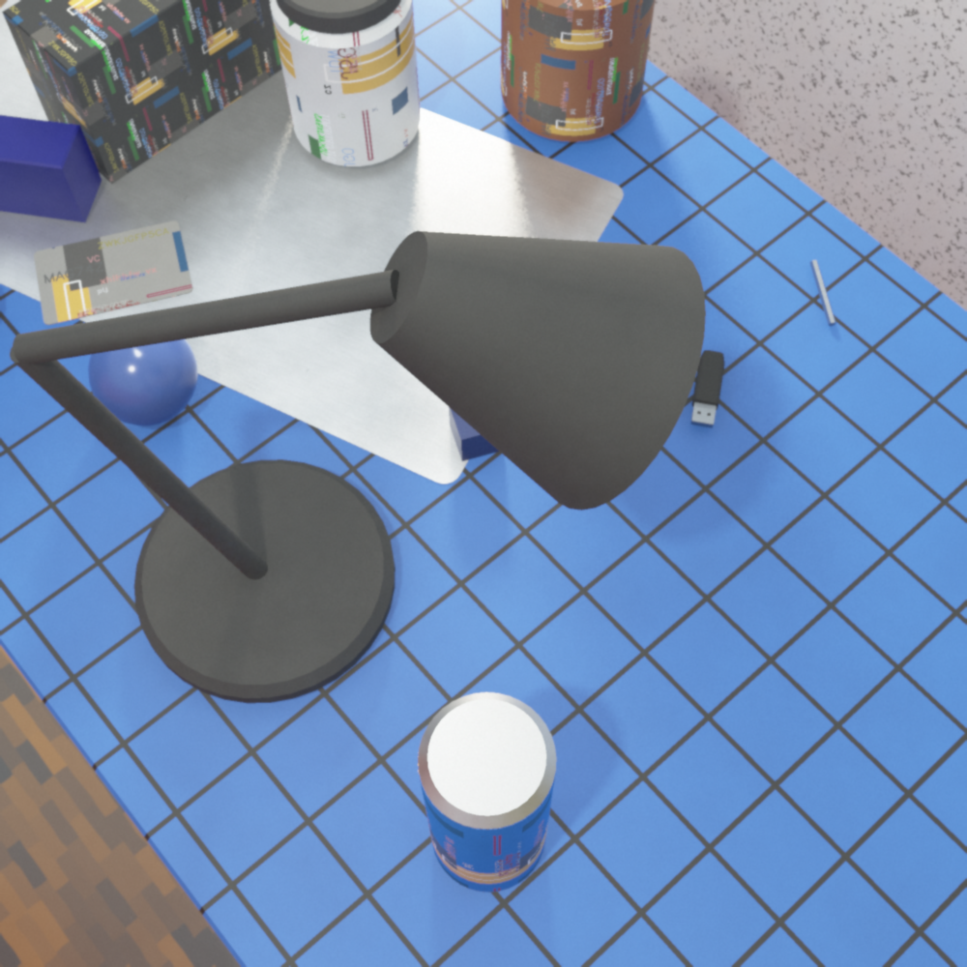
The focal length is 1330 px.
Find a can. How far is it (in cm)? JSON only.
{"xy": [487, 789], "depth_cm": 49.7}
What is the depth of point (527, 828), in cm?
51.5
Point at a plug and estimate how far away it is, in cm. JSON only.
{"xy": [708, 388], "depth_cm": 72.2}
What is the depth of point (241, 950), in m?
0.599
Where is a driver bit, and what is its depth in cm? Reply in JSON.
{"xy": [822, 293], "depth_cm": 75.8}
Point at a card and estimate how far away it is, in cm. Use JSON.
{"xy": [111, 273], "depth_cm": 77.2}
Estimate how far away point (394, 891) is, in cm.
61.1
